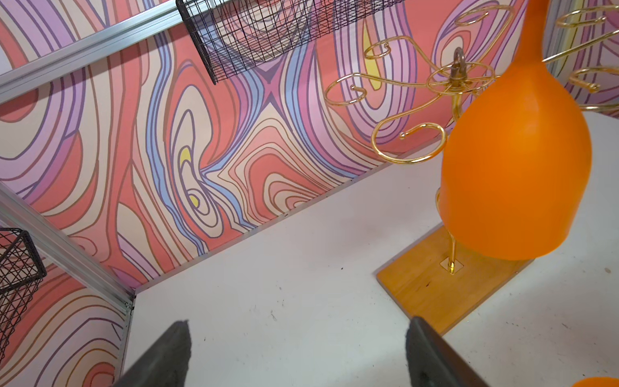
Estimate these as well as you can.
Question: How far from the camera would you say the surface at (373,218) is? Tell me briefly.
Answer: In this image, the depth of the surface at (373,218) is roughly 602mm.

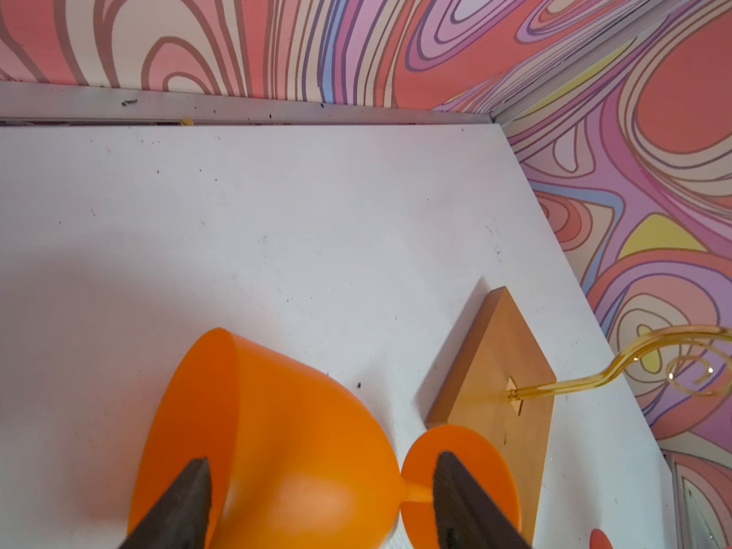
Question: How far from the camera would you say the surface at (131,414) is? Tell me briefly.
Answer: In this image, the depth of the surface at (131,414) is roughly 143mm.

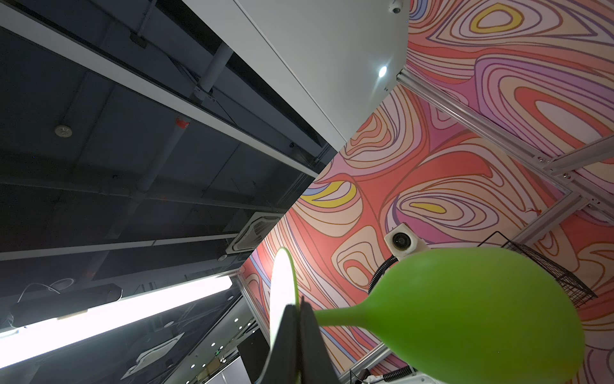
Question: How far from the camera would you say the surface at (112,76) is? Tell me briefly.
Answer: In this image, the depth of the surface at (112,76) is roughly 1112mm.

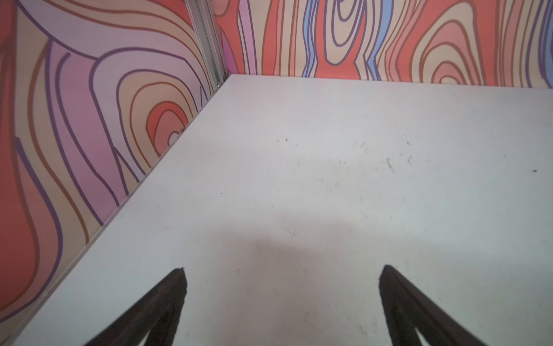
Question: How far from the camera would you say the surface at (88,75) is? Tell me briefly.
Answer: In this image, the depth of the surface at (88,75) is roughly 233mm.

